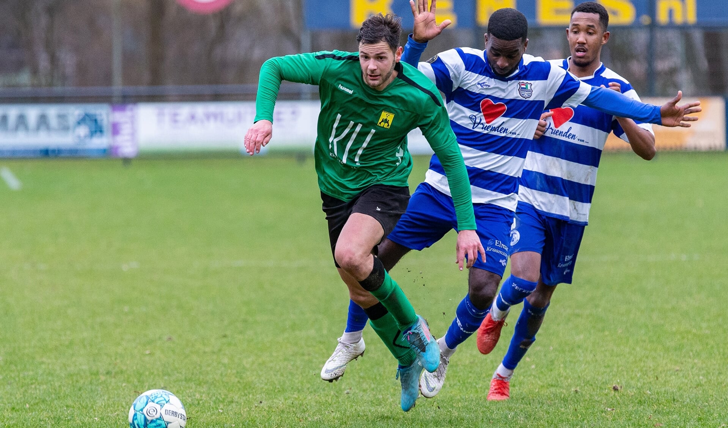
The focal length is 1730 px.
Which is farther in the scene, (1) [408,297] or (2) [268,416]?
(1) [408,297]

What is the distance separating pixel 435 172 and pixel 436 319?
14.2 ft

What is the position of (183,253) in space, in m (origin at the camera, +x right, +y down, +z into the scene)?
(-2.32, 0.51, 22.17)

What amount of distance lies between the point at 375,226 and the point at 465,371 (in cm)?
309

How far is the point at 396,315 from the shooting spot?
991cm

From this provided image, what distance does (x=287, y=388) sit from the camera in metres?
11.4

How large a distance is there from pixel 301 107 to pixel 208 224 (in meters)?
16.3

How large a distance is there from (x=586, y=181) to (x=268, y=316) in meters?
5.27

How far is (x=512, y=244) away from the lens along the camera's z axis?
10977 mm

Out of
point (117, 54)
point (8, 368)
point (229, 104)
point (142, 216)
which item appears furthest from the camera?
point (117, 54)

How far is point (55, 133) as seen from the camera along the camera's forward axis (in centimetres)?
4294

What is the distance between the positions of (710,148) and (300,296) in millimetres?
27730

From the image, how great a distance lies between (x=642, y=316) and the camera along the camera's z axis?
15102 millimetres

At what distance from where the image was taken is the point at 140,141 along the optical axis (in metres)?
43.4

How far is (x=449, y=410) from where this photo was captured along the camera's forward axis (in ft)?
34.2

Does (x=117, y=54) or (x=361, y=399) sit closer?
(x=361, y=399)

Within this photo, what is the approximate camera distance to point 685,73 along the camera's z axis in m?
55.2

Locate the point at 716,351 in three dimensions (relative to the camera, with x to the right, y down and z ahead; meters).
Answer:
(2.57, 1.00, 12.59)

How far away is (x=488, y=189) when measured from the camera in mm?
10711

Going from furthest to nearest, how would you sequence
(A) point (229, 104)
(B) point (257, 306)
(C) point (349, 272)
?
(A) point (229, 104)
(B) point (257, 306)
(C) point (349, 272)

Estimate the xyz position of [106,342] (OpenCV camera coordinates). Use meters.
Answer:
(-2.08, 1.04, 13.91)

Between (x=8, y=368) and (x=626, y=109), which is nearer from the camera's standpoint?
(x=626, y=109)

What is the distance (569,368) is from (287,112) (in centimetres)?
3099
